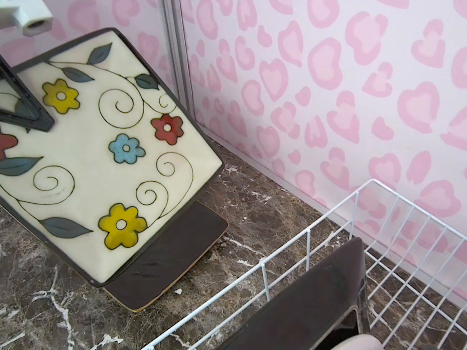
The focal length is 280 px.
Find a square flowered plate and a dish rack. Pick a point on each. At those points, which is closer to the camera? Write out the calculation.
Square flowered plate: at (95, 182), depth ≈ 32.2 cm
Dish rack: at (450, 298), depth ≈ 46.3 cm
Depths: 32.2 < 46.3
Answer: square flowered plate
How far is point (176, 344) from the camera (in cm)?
38.5
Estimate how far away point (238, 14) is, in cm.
53.5
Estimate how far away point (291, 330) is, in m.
0.197
